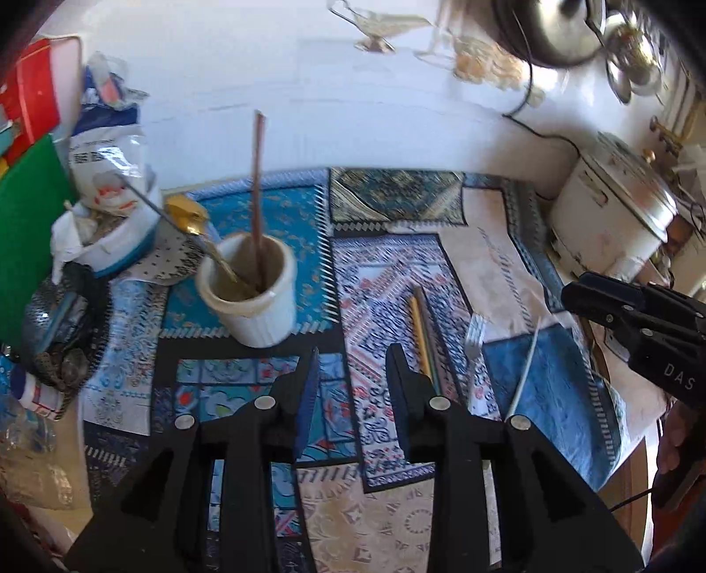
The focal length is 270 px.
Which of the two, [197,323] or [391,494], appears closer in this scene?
[391,494]

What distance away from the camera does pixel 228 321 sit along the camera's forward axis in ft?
0.735

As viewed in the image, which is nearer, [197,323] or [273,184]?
[197,323]

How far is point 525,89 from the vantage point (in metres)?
0.287

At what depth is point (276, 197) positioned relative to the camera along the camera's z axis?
0.406 metres

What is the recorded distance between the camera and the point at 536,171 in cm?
42.6

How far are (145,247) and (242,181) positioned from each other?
178 millimetres

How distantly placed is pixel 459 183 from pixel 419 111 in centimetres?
15.6

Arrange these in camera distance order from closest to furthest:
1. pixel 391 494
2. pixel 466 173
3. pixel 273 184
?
pixel 391 494
pixel 273 184
pixel 466 173

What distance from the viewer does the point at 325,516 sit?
7.13 inches

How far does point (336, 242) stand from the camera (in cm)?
37.9

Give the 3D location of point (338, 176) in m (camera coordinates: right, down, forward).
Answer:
(-0.024, -0.166, 0.395)

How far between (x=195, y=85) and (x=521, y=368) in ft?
1.871

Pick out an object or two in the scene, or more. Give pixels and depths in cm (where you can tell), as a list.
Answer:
- white stick (523, 378): 27.6 cm
- fork (474, 340): 30.4 cm
- white ribbed cup (260, 304): 20.8 cm
- white bowl (118, 238)
- cream appliance (609, 216)

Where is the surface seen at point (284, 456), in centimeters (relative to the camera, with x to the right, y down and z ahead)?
(-2.1, 5.2, 6.8)

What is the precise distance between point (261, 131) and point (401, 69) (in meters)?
0.217

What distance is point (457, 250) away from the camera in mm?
395

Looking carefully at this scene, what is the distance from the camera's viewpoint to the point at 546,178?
44.0 cm
